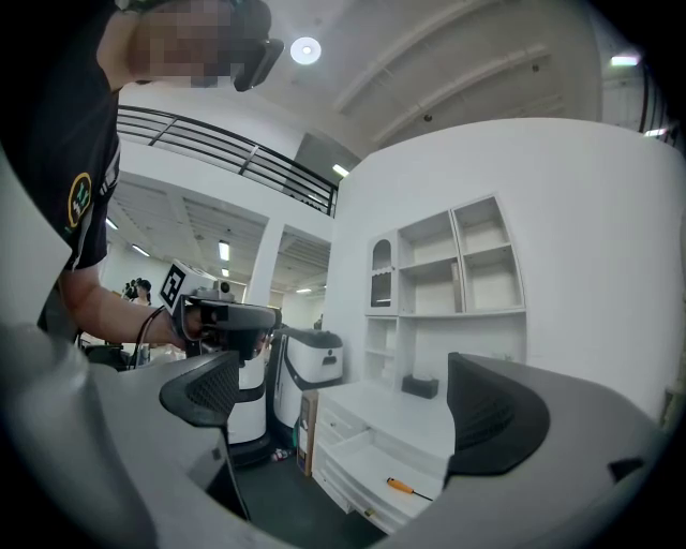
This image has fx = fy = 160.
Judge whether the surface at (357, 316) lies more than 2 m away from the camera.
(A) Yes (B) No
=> (B) No
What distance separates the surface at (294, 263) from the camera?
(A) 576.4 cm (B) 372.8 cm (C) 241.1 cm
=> (B) 372.8 cm
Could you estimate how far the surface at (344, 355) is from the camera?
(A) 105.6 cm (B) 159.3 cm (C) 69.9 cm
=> (B) 159.3 cm
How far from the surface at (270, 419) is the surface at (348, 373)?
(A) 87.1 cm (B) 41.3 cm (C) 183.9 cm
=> (A) 87.1 cm
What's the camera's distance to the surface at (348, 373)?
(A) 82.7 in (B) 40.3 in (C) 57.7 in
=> (C) 57.7 in
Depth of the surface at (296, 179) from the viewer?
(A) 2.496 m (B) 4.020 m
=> (A) 2.496 m
